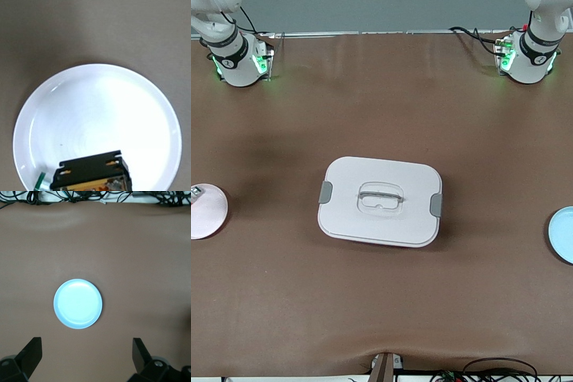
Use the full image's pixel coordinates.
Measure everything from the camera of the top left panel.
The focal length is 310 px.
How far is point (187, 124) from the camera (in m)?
0.364
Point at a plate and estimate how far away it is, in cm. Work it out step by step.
Position in the image: (101, 118)
Edges: (13, 137), (181, 137)
Apparent size = 181 - 13 = 168 px
Actual size ≈ 18.5 cm
Depth = focal length × actual size / apparent size = 310 × 18.5 / 168 = 34.1 cm
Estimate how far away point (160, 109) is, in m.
0.350
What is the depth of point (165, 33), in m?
0.343
